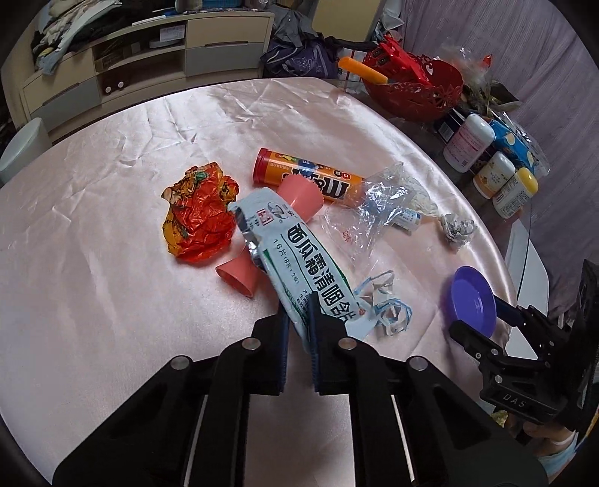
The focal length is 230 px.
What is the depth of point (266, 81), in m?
0.32
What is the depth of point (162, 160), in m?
0.19
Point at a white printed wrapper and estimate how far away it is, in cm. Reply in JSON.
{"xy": [283, 247], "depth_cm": 12.2}
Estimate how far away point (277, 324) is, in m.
0.09
